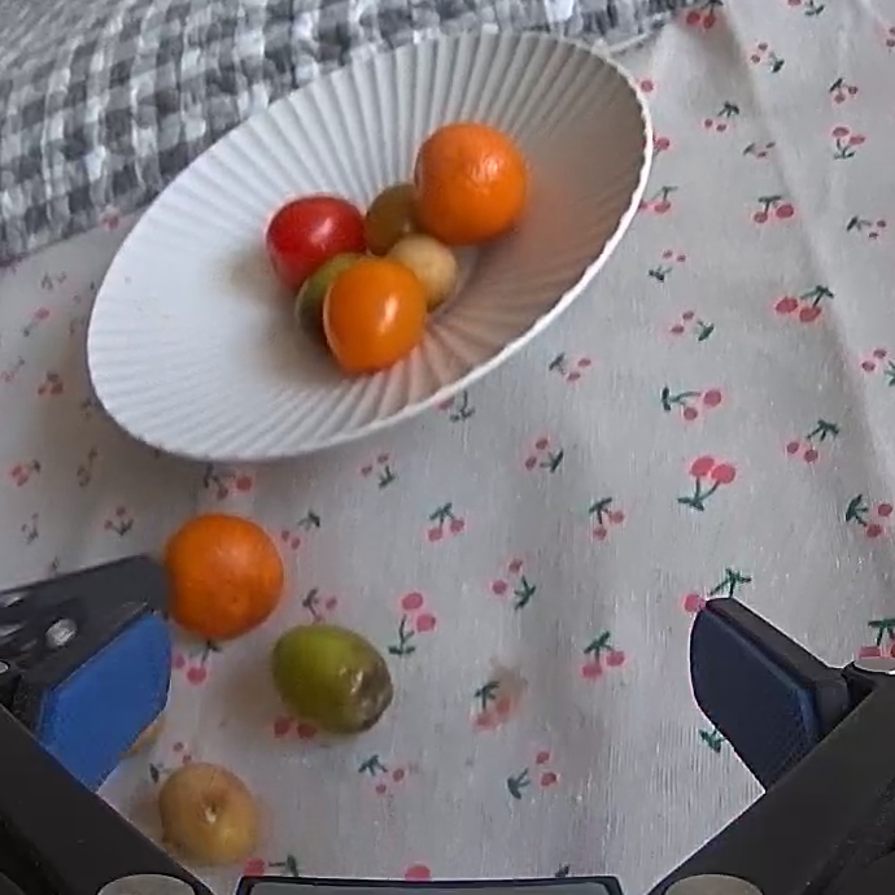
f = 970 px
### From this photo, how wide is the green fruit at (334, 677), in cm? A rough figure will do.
Edge to edge, the green fruit at (334, 677) spans 3 centimeters.

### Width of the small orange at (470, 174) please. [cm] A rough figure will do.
The real width of the small orange at (470, 174) is roughly 4 centimeters.

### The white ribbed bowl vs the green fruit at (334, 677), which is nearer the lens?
Looking at the white ribbed bowl and the green fruit at (334, 677), the camera sits closer to the green fruit.

